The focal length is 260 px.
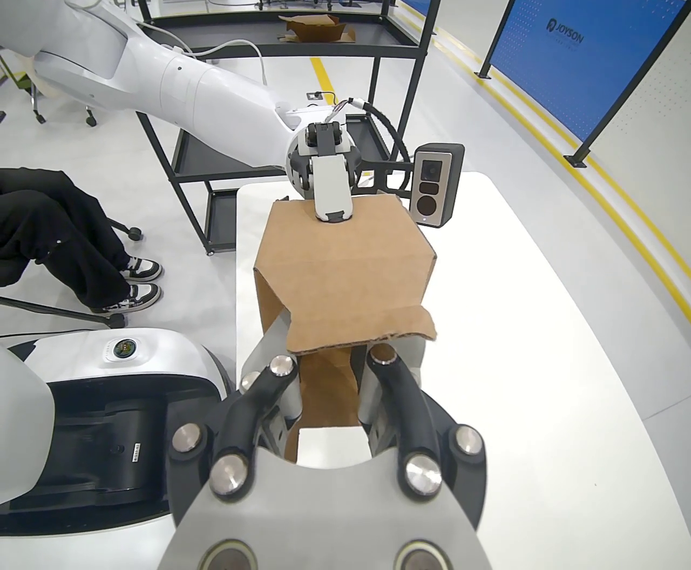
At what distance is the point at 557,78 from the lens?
5.515 ft

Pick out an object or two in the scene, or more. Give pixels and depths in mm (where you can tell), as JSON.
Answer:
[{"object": "carton", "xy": [346, 258], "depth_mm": 122}, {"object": "black metal rack", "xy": [223, 157]}]

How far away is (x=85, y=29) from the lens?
0.799 ft

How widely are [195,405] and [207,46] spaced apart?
887 millimetres

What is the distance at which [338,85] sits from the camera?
2022 mm

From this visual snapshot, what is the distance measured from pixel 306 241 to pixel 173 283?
1075 millimetres

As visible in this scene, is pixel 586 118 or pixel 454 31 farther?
pixel 454 31

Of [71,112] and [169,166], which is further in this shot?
[71,112]

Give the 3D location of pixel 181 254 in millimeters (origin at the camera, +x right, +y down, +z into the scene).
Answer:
(-652, -111, 1082)

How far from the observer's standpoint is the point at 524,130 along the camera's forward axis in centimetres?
194.2

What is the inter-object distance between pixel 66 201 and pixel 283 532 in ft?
3.202

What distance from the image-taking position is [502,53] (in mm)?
2042

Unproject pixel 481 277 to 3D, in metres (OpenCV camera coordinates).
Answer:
(0.261, -0.007, 0.474)

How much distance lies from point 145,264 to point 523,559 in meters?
1.232

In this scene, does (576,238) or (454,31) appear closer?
(576,238)

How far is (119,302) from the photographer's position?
2.767 feet

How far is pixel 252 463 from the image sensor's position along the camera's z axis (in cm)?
5.9

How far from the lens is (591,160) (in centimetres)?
164.9
